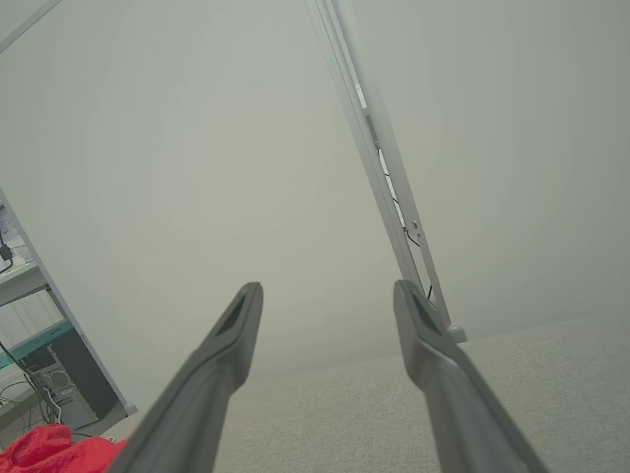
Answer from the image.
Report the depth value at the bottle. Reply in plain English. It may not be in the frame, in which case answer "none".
none
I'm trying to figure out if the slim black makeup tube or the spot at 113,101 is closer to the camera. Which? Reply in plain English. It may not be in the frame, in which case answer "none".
none
Could you figure out which of the spot at 279,391 and the spot at 541,220 is farther away? Reply in plain English.
The spot at 541,220 is more distant.
Guess how far the computer tower is from the lens. Reply in plain English. It may not be in the frame, in which case answer "none".
Maybe 148.3 centimetres.
Determine the additional camera distance of the spot at 54,91 over the spot at 584,29. Reply in plain English.
About 29.3 centimetres further away.
